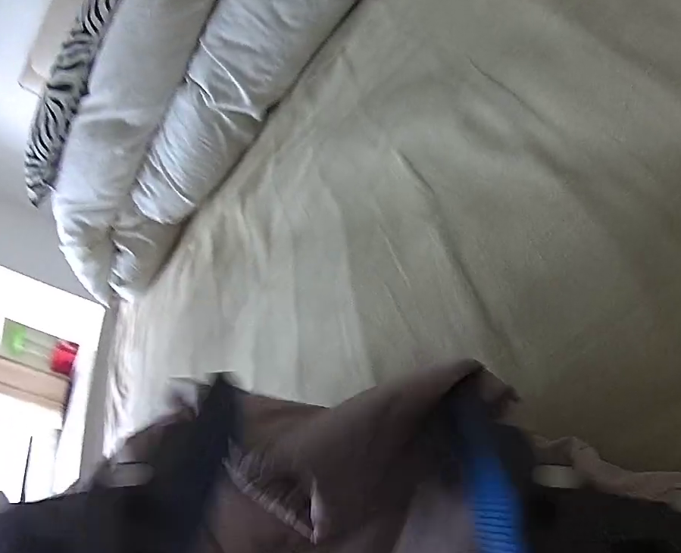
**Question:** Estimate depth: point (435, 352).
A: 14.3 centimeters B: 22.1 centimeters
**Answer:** B

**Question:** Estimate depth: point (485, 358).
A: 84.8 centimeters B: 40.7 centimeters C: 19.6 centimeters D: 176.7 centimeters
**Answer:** C

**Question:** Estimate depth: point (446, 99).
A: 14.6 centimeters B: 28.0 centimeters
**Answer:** B

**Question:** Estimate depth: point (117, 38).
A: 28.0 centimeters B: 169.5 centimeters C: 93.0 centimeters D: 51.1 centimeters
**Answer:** D

